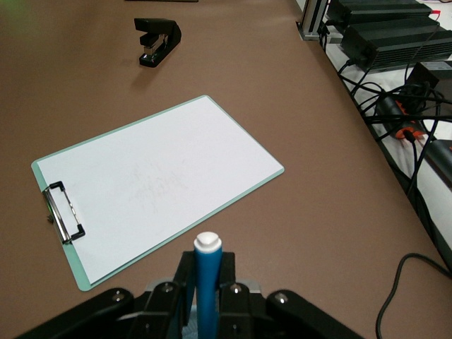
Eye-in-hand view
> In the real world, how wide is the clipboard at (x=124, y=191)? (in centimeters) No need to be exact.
roughly 31 cm
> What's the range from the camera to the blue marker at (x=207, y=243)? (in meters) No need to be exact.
Approximately 0.14 m.
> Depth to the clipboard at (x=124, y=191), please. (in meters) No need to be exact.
It's roughly 0.38 m from the lens.
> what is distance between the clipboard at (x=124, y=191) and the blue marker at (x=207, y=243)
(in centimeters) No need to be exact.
Looks like 27 cm.
